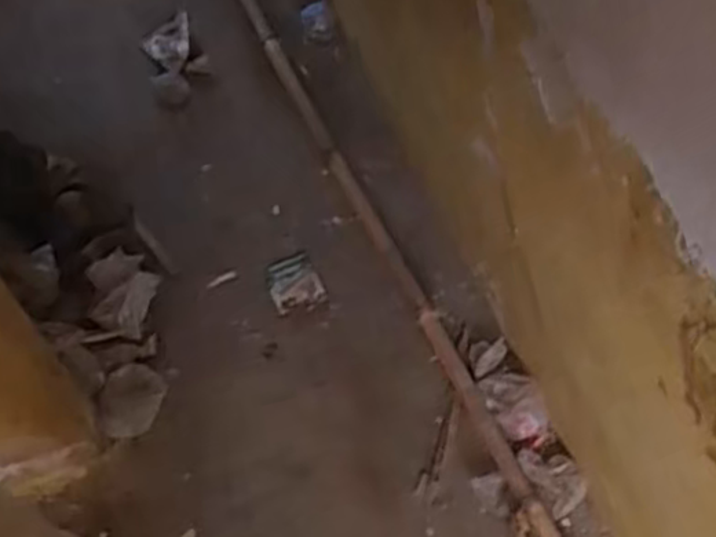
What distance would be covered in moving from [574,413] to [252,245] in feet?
2.41

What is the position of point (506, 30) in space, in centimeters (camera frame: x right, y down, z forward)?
(17.5, -28.2, 112.5)

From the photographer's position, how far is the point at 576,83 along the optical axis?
99.3 cm

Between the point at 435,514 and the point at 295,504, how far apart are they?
0.22 meters

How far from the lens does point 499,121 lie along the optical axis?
1.24m

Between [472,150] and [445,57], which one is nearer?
[472,150]

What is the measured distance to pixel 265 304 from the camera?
1.77 meters

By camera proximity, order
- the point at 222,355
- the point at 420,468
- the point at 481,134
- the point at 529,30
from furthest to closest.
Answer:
the point at 222,355 > the point at 420,468 > the point at 481,134 > the point at 529,30

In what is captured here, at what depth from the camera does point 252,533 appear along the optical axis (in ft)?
4.90

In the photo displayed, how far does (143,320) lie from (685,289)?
3.597 feet

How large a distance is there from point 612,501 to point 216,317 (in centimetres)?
77.2

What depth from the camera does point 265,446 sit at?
5.193 feet

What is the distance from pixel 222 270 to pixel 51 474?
0.49 meters

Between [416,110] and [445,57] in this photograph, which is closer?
[445,57]

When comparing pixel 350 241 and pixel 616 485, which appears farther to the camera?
pixel 350 241

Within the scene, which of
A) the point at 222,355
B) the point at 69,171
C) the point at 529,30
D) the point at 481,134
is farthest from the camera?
the point at 69,171

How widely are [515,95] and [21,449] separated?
0.96 m

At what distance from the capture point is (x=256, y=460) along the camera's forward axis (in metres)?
1.56

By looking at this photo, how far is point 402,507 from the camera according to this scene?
4.939ft

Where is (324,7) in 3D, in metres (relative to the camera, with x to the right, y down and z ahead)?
(-0.076, -0.589, 2.155)

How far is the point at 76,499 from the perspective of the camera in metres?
1.56

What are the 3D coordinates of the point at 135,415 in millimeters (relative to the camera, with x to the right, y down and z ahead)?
(-382, 252, 1656)

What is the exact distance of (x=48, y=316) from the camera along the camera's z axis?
167.9cm
